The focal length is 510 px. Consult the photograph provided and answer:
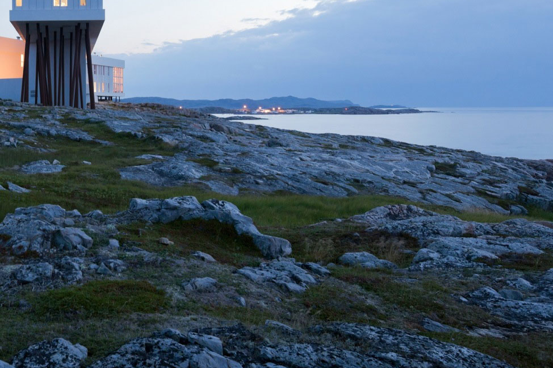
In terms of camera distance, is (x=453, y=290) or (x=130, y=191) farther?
(x=130, y=191)

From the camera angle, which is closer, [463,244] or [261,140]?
[463,244]

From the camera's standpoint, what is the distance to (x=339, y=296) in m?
9.89

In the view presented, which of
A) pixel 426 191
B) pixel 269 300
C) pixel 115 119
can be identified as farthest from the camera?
pixel 115 119

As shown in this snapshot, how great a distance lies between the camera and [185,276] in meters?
9.97

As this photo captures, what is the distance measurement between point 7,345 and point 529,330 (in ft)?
26.7

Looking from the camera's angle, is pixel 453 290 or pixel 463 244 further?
pixel 463 244

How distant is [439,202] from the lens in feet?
102

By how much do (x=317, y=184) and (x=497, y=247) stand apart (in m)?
15.6

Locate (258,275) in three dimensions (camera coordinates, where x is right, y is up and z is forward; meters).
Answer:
(-0.37, -1.79, 10.65)

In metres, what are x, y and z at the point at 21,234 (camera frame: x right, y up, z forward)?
(-5.50, -1.03, 11.16)

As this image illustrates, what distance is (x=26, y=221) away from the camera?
11.8 meters

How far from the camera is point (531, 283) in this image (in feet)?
39.2

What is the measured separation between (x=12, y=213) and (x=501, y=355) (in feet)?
37.9

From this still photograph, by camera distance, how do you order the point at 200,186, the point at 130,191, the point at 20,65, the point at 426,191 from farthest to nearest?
the point at 20,65 → the point at 426,191 → the point at 200,186 → the point at 130,191

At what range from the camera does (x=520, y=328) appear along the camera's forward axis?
9.44m

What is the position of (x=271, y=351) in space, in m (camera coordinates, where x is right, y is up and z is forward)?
(-0.07, -1.96, 6.45)

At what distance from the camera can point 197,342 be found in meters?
6.35

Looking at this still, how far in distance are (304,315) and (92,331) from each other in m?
3.37

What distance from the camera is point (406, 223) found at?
58.0ft

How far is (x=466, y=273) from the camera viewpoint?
12.8m

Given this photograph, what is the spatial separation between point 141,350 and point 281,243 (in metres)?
8.18

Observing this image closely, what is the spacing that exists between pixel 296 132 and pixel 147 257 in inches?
2151
